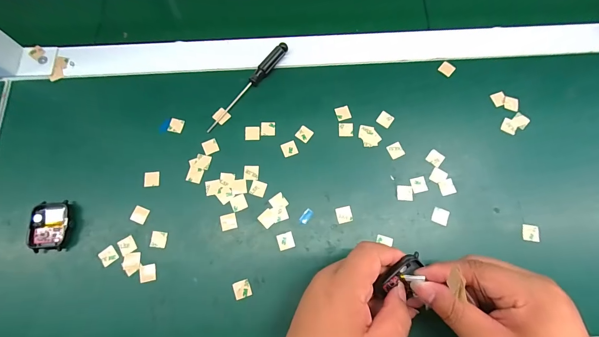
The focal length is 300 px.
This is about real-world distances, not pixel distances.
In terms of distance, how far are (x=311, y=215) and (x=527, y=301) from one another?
0.179 m

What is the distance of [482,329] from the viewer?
0.208 meters

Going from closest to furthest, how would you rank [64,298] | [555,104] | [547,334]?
[547,334]
[64,298]
[555,104]

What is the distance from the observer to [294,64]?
34.7cm

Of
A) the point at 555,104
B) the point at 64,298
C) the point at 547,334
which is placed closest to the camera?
the point at 547,334

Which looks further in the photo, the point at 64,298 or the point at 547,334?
the point at 64,298

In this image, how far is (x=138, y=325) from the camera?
277mm

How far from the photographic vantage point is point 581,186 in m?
0.315

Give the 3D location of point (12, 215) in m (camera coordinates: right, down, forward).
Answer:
(-0.291, 0.048, 0.304)

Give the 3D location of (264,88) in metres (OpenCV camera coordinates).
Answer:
(-0.040, -0.092, 0.341)

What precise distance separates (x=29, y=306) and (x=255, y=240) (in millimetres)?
223

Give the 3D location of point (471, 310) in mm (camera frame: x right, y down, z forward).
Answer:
(125, 103, 216)

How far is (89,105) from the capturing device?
332mm

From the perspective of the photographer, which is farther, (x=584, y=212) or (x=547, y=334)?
(x=584, y=212)

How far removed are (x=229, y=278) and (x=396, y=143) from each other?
220mm

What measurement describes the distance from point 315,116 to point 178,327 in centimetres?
24.9

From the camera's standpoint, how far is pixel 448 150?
12.68 inches

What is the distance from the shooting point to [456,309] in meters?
0.221

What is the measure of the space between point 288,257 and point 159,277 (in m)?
0.126

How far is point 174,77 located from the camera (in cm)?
33.4

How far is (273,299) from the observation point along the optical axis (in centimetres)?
28.3

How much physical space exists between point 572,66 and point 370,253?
1.139ft

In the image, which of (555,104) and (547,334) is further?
(555,104)
